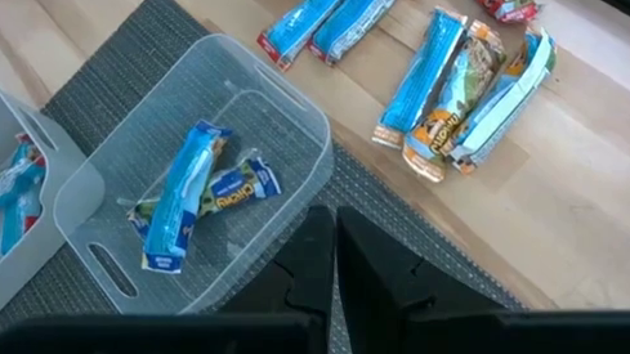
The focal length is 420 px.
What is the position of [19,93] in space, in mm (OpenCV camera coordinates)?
(-330, -93, 451)

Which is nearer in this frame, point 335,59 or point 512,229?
point 512,229

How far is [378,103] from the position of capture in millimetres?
365

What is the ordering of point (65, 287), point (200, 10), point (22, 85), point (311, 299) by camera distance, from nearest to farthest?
point (311, 299), point (65, 287), point (200, 10), point (22, 85)

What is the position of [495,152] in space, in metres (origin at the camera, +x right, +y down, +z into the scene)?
(0.143, -0.020, 0.337)

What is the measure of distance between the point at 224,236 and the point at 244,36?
0.20m

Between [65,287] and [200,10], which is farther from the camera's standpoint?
[200,10]

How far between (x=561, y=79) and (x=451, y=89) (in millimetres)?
91

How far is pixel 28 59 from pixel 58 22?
0.05 metres

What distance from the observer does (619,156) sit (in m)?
0.32

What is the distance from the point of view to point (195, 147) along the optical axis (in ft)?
1.15

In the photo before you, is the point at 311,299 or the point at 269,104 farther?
the point at 269,104

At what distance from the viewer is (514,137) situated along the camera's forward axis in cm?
33.6

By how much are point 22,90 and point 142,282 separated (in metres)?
0.29

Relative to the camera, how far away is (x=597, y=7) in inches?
13.51

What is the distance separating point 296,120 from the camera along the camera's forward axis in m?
0.37

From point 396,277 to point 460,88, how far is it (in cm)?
29.1

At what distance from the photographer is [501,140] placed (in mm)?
337

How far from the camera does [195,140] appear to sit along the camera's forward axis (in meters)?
0.35

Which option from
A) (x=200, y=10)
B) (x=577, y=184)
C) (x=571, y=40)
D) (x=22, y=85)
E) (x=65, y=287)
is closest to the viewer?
(x=577, y=184)

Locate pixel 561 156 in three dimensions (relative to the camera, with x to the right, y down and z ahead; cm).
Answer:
(18.9, -1.6, 32.6)

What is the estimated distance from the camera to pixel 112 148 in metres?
0.33

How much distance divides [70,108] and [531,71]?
437 millimetres
